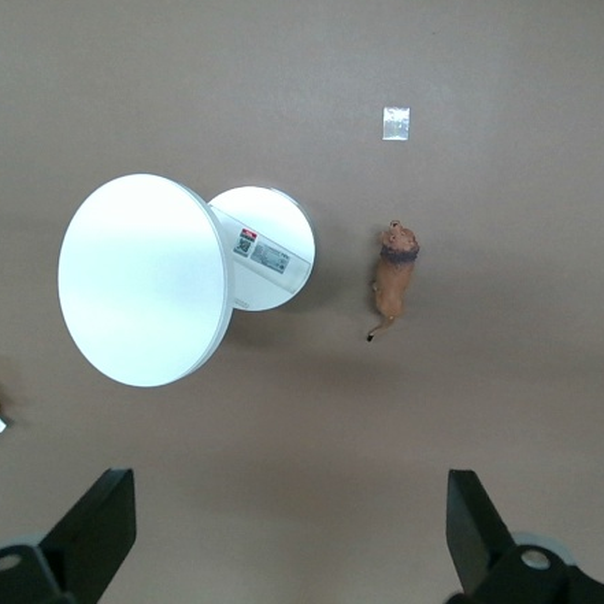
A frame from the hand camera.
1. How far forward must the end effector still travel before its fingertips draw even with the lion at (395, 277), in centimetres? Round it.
32 centimetres
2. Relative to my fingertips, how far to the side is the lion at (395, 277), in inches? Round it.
Right by 3 inches
